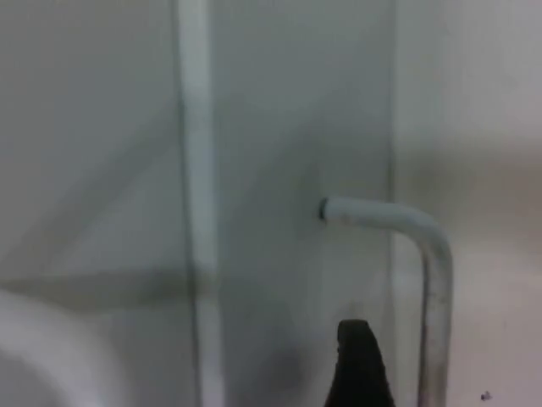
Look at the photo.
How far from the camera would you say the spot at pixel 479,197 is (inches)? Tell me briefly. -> It's roughly 6.2 inches from the lens.
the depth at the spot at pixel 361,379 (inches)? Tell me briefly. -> Estimated at 3.5 inches.
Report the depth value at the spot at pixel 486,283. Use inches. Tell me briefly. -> Close to 6.3 inches.
